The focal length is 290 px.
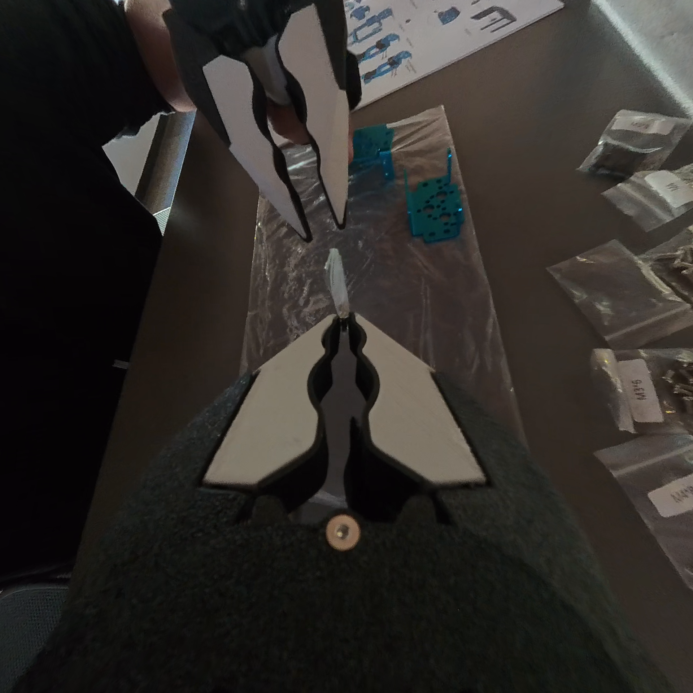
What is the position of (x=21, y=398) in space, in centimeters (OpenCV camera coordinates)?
(-24.4, 3.9, 21.8)

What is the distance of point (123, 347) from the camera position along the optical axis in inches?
11.21

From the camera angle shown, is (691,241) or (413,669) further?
(691,241)

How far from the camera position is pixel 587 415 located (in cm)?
14.5

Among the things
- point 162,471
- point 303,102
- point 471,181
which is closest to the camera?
point 162,471

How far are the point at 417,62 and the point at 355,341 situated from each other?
1.078 ft

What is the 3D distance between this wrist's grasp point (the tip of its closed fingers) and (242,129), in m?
0.118

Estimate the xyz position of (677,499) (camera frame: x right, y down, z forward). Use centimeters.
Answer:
(13.9, 6.4, 12.2)

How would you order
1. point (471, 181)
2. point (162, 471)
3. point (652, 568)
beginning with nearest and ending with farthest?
point (162, 471) < point (652, 568) < point (471, 181)

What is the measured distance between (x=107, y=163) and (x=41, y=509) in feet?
1.137

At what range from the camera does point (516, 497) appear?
0.198ft

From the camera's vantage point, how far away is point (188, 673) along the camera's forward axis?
38 millimetres

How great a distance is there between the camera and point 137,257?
309 millimetres

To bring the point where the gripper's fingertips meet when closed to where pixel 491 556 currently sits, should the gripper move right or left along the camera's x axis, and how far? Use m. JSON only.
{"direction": "right", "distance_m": 0.025}

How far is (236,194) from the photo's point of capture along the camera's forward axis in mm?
295

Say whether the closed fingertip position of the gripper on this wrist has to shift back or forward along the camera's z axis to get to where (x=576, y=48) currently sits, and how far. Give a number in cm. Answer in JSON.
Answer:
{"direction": "forward", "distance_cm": 8.3}

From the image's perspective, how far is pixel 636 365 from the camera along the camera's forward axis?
145 mm

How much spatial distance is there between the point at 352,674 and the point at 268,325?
203 mm

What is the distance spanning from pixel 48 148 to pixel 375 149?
284mm

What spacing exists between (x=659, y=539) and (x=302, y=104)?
27.3 cm

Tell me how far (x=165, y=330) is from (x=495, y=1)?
1.460ft

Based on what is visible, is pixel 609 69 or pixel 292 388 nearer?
pixel 292 388

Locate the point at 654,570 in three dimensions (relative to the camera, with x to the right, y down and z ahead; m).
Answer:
(0.127, 0.092, 0.119)

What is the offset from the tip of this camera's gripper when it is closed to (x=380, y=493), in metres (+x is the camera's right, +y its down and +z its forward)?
(0.010, 0.053, -0.078)

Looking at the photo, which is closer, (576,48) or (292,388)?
(292,388)

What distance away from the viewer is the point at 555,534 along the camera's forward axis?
0.055 meters

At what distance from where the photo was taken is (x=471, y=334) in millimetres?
176
